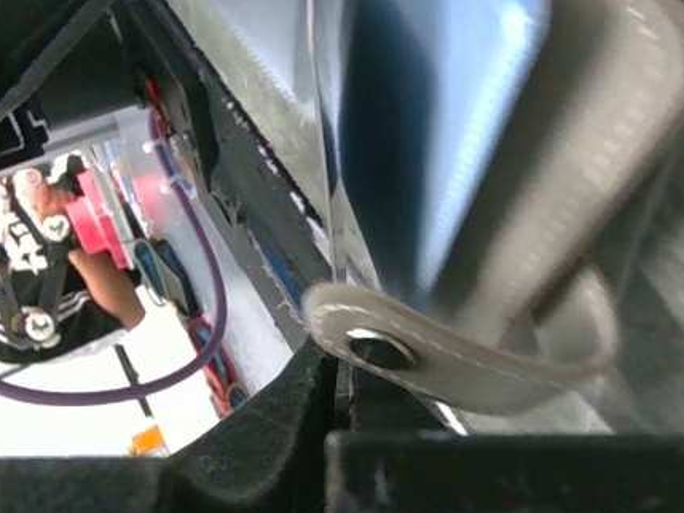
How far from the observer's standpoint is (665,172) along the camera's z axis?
3.60 inches

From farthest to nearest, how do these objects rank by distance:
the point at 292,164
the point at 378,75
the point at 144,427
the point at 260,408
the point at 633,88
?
the point at 144,427 → the point at 292,164 → the point at 378,75 → the point at 260,408 → the point at 633,88

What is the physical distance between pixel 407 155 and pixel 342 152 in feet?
0.11

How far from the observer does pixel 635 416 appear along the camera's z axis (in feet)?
0.39

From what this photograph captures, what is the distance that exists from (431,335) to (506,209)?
0.075ft

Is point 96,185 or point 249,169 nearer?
point 249,169

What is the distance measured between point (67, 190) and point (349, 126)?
140.5cm

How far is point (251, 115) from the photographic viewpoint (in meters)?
0.27

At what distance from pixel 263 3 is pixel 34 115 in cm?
24.7

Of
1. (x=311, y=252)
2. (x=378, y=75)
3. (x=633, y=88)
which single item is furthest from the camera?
(x=311, y=252)

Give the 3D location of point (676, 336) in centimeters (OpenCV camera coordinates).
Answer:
(5.0, 1.2, 10.2)

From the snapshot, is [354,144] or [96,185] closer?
[354,144]

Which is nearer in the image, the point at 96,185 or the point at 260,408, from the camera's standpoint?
the point at 260,408

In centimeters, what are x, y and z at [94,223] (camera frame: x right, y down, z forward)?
(-49.6, -6.6, 141.4)

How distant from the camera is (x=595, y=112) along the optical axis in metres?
0.08

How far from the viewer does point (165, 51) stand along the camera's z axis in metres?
0.33

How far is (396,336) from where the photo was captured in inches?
3.86

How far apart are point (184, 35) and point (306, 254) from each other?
0.12 metres

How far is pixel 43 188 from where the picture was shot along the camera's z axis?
1.43m

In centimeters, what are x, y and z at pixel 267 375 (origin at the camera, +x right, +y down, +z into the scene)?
(-5.1, 8.1, 47.9)

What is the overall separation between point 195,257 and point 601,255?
1.658 feet

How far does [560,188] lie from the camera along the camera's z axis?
9.2 centimetres

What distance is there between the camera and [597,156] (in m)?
0.09
